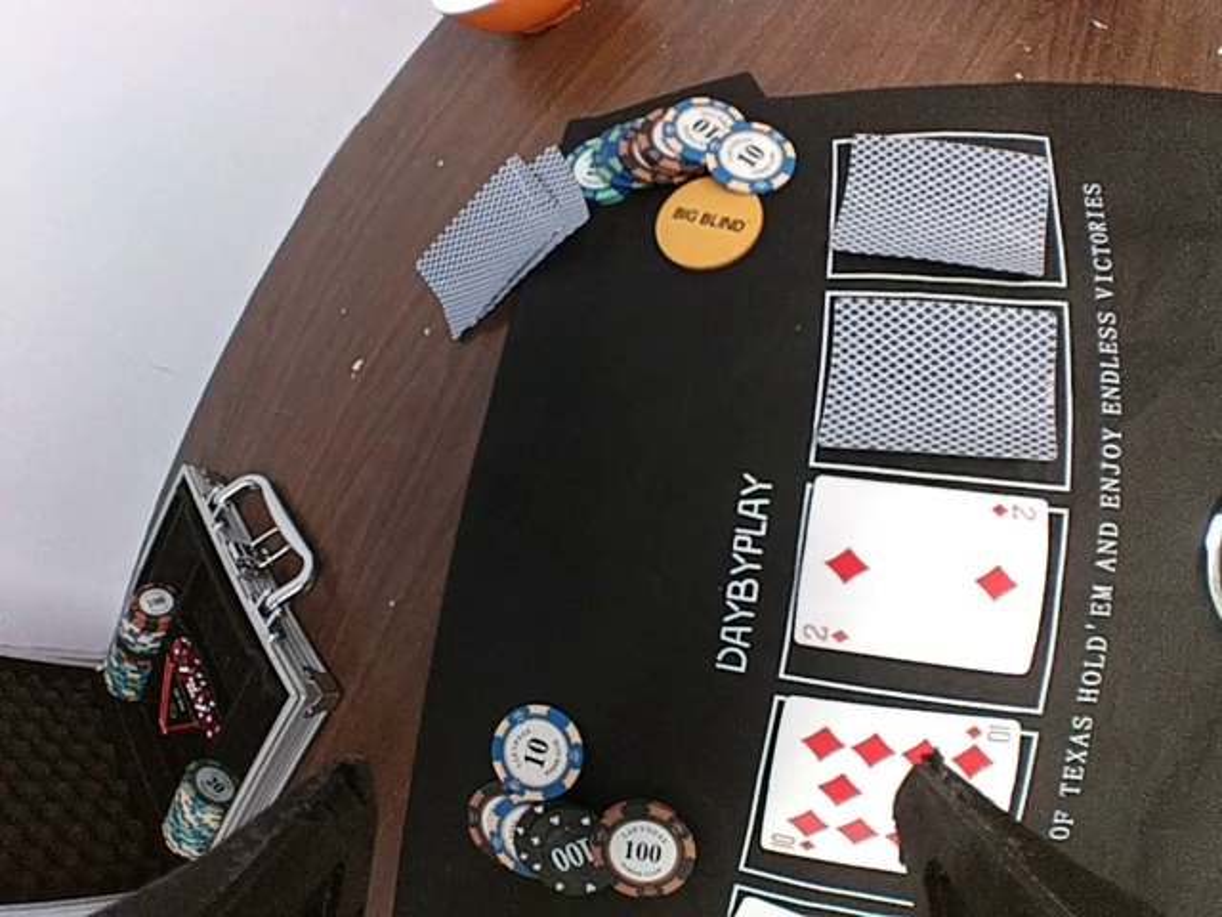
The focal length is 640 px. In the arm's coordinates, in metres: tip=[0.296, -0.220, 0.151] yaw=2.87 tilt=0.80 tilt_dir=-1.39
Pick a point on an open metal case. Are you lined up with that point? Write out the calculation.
Open metal case: pixel (210, 650)
Going straight down, the gripper lands at: (795, 715)
Error right in the image ≈ -0.369 m
Error up in the image ≈ 0.007 m
Image right, in the arm's axes = (cos(yaw), sin(yaw)) = (cos(2.87), sin(2.87)) = (-0.963, 0.268)
Image up, in the arm's axes = (-sin(yaw), cos(yaw)) = (-0.268, -0.963)
Move = error right × image right + error up × image up = -0.369 × (-0.963, 0.268) + 0.007 × (-0.268, -0.963) = (0.353, -0.106) m
Goal = tip + move = (0.296, -0.220) + (0.353, -0.106) = (0.649, -0.326) m
Distance to move = √(0.353² + (-0.106)²) = 0.369 m
Lined up (within 0.02 m)? 0.369 ≥ 0.02, so no
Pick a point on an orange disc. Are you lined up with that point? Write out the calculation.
Orange disc: pixel (709, 226)
Going straight down, the gripper lands at: (795, 715)
Error right in the image ≈ -0.021 m
Error up in the image ≈ 0.199 m
Image right, in the arm's axes = (cos(yaw), sin(yaw)) = (cos(2.87), sin(2.87)) = (-0.963, 0.268)
Image up, in the arm's axes = (-sin(yaw), cos(yaw)) = (-0.268, -0.963)
Move = error right × image right + error up × image up = -0.021 × (-0.963, 0.268) + 0.199 × (-0.268, -0.963) = (-0.033, -0.197) m
Goal = tip + move = (0.296, -0.220) + (-0.033, -0.197) = (0.263, -0.417) m
Distance to move = √((-0.033)² + (-0.197)²) = 0.200 m
Lined up (within 0.02 m)? 0.200 ≥ 0.02, so no
